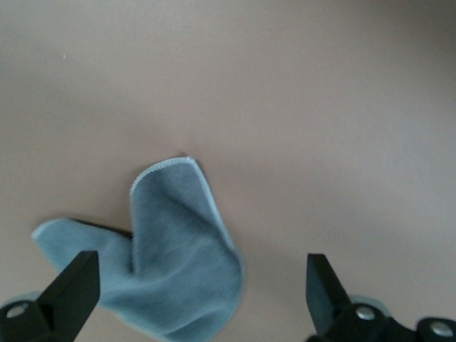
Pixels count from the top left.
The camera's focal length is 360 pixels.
- Relative to where the hand is now, is the towel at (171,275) left or right?
= left
- How much should the hand move up or down, in its own frame, to line up with the towel? Answer in m. No need to be exact. Just the number. Count up as positive.
= -0.11
- If the gripper moves 0.093 meters in the direction it points, is it still short of the towel, or not? Yes or no?
= yes
